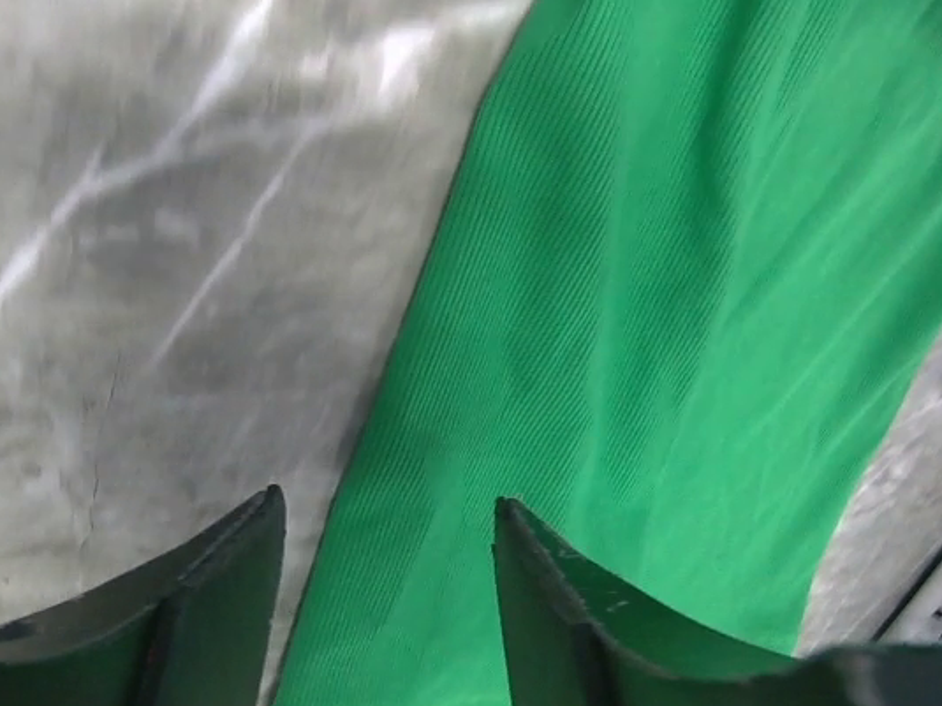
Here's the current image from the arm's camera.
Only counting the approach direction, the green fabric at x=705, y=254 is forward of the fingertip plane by 7.7 centimetres.
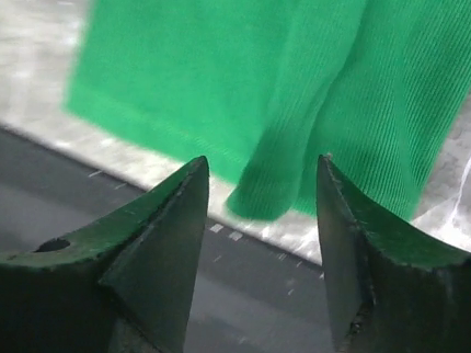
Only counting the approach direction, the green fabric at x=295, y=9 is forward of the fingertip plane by 6.6 centimetres.
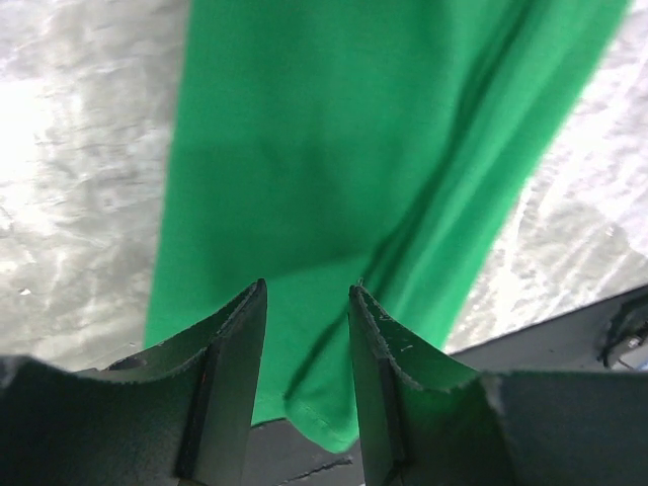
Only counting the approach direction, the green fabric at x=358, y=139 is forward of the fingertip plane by 4.3 centimetres.
